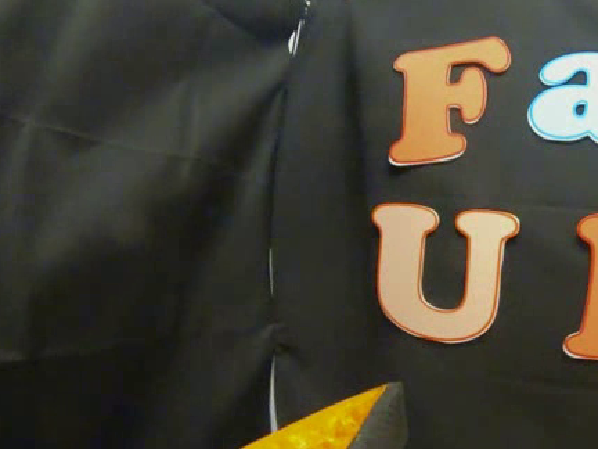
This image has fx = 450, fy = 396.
Input: Tell me the distance from the viewpoint to point <238, 209>. (in m) Number only.
Output: 1.060
Input: Which is the closer of the two, point <288, 64> or point <172, 408>?
Output: point <172, 408>
Input: Is the separation between point <283, 313> and the camera under 0.47 m?
Output: no
Input: Of point <487, 69> and point <396, 27>, which lies nearer to the camera?
Output: point <487, 69>
